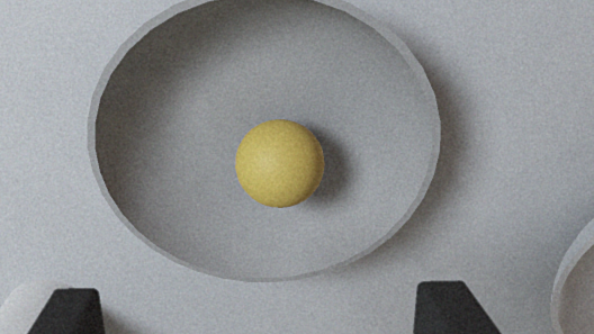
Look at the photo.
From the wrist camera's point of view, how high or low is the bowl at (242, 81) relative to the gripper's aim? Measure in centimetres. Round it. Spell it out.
Up: three centimetres
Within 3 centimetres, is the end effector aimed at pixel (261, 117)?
Yes
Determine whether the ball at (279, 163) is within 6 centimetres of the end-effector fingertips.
No
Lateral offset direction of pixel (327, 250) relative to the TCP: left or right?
Right
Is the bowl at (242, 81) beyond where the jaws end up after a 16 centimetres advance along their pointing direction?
No
